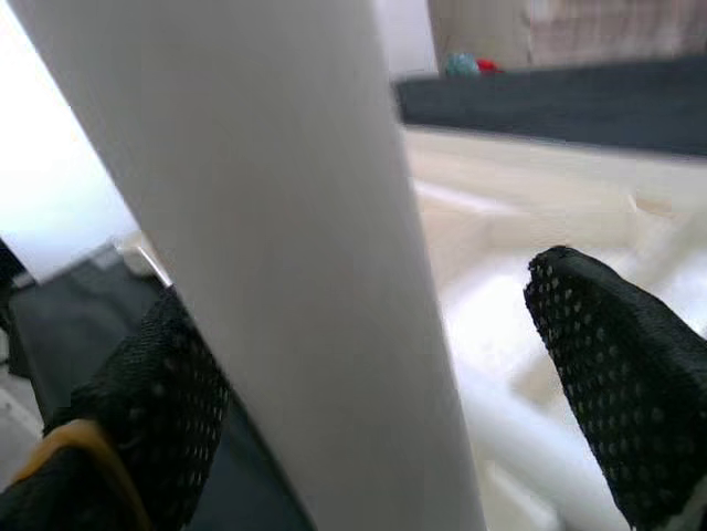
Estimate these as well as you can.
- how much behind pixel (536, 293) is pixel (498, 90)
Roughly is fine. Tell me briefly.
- By about 70 cm.
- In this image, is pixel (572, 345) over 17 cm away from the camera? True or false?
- False.
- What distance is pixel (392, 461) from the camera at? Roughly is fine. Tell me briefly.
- Roughly 7 cm.
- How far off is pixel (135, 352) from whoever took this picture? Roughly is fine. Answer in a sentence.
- I'd say 6 cm.
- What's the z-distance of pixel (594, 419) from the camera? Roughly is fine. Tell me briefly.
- Approximately 7 cm.
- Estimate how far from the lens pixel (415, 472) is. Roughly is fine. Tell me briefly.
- Approximately 7 cm.
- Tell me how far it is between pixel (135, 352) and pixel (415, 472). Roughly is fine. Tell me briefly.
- 5 cm
